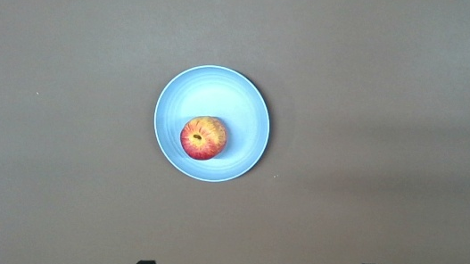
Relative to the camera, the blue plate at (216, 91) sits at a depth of 60.0 cm.
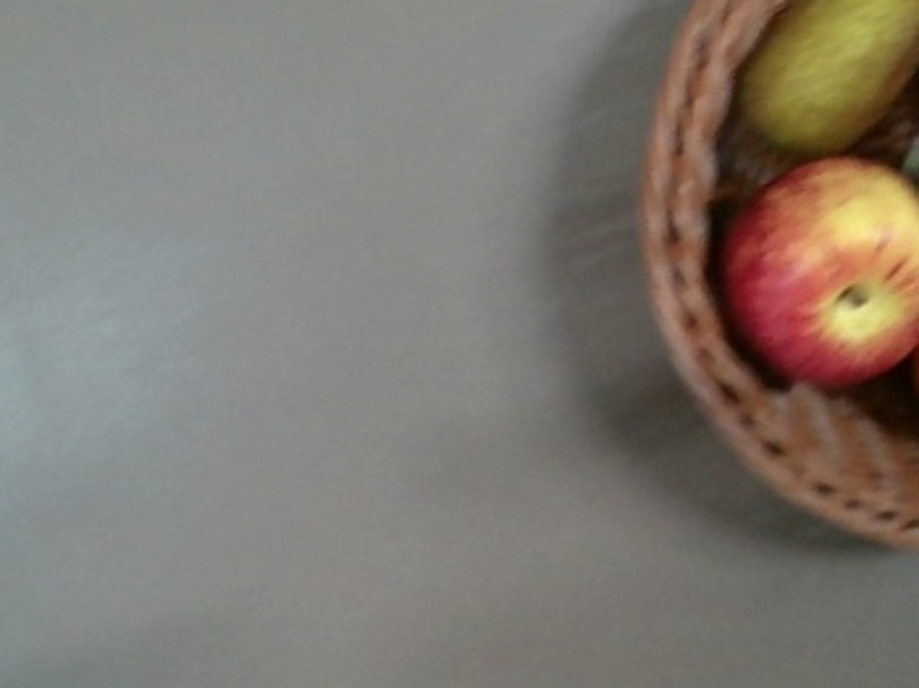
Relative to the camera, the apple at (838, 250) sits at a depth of 31.3 cm.
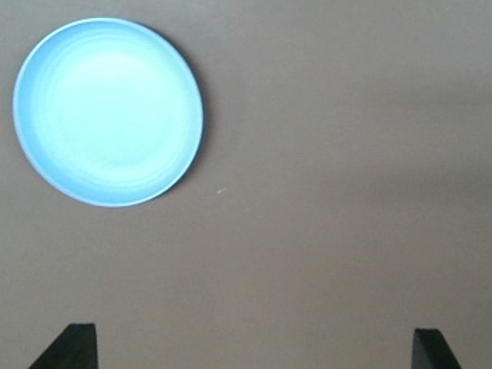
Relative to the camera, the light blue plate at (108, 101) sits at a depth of 58.0 cm.
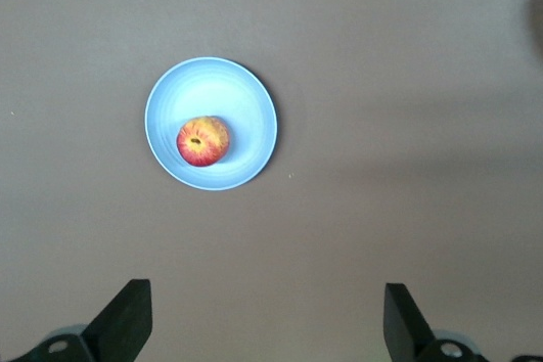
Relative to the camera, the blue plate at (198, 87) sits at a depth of 60.1 cm.
